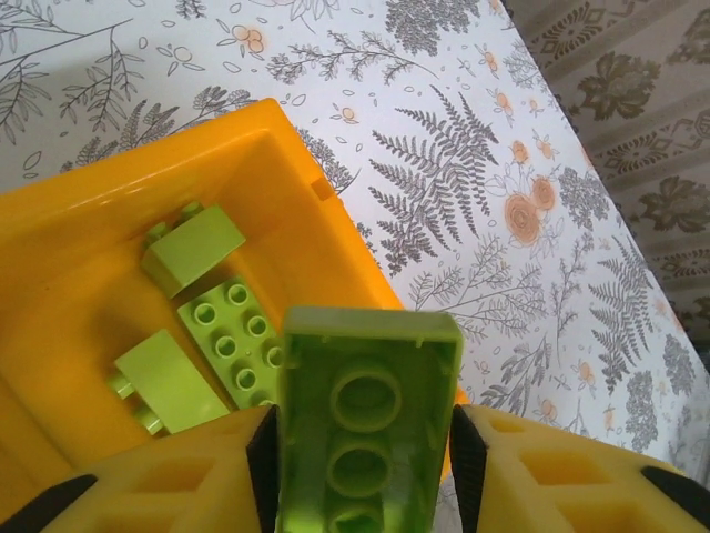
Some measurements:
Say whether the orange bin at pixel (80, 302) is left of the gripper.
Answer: Yes
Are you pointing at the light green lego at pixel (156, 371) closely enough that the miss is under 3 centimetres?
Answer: No
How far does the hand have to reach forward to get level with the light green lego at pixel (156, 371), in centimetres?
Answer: Approximately 4.7 centimetres
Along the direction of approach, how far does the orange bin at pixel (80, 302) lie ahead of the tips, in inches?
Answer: Approximately 2.9 inches
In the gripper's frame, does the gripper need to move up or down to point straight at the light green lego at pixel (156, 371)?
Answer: Down
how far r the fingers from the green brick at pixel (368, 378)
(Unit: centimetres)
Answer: Approximately 1.9 centimetres
